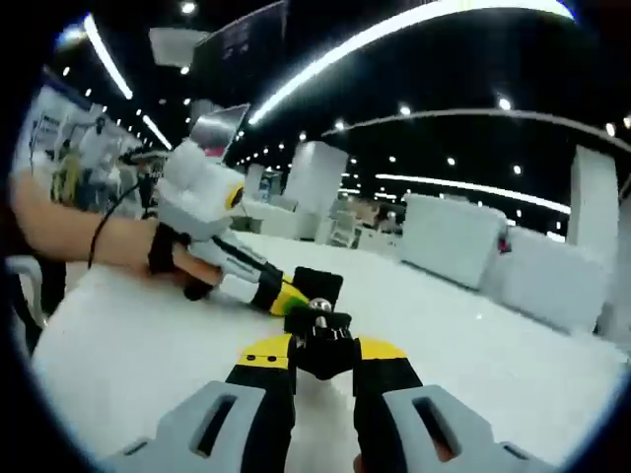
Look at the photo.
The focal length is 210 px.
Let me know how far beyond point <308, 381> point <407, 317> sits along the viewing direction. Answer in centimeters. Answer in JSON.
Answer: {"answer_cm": 15.3}
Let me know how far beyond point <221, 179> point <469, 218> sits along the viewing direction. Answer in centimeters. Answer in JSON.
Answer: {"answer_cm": 45.0}
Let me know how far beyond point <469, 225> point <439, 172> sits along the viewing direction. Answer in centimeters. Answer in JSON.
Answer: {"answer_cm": 380.7}
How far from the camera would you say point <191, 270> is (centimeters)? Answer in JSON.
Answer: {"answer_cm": 14.5}
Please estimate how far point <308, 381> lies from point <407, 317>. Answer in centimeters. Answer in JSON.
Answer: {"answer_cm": 20.1}
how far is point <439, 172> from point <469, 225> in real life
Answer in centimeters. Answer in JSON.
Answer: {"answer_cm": 468.8}
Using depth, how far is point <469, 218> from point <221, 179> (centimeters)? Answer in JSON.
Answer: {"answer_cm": 73.8}
